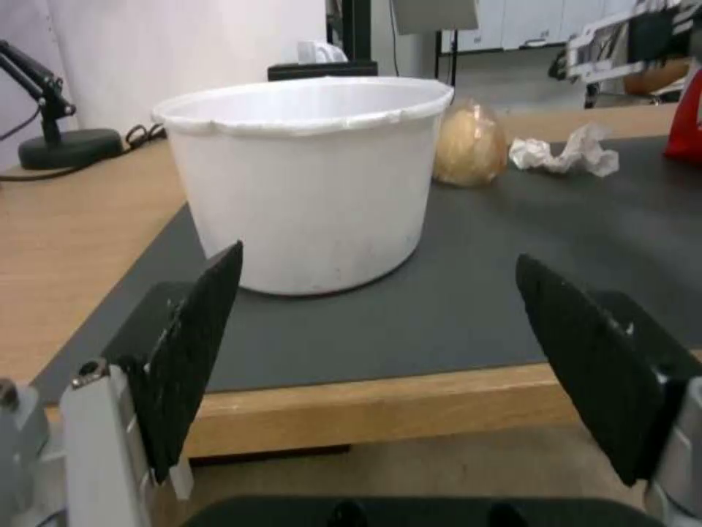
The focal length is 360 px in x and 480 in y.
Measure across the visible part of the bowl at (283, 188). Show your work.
Physical size ≈ 16.9 cm
Edges: (186, 196), (430, 177)
Size in the image = √((430 − 186)² + (196 − 177)²) = 245 px
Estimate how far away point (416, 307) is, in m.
0.23
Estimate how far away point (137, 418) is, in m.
0.07
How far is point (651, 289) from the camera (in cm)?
22.3
